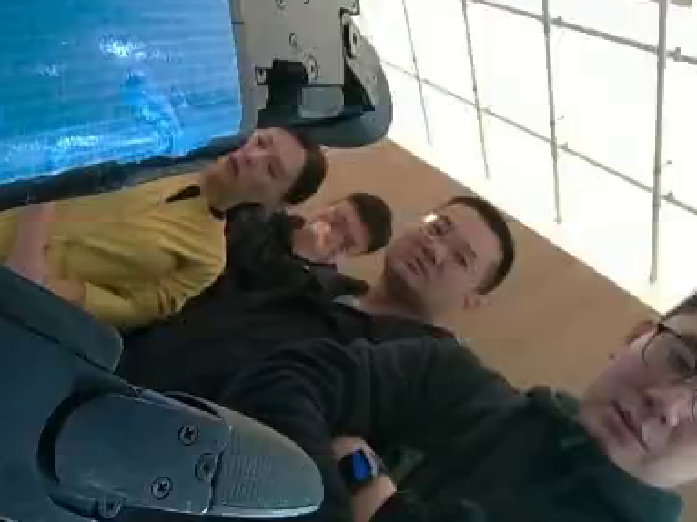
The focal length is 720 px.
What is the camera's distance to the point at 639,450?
0.715 meters

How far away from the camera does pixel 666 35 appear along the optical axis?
3.038m

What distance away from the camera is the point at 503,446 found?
0.770m

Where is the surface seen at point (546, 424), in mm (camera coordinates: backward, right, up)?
(-773, 206, -172)

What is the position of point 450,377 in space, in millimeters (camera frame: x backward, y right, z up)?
(-838, 115, -134)

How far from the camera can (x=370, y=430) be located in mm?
791

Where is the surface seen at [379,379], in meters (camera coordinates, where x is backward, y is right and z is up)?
(-0.809, 0.033, -0.133)

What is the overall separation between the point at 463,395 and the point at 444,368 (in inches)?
1.50

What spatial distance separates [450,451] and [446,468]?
0.063ft

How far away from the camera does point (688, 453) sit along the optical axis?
2.285ft

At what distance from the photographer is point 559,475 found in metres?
0.733

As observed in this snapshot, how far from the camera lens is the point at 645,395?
0.717m

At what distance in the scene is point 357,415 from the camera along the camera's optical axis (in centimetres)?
78.0

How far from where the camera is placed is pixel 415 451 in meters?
0.795
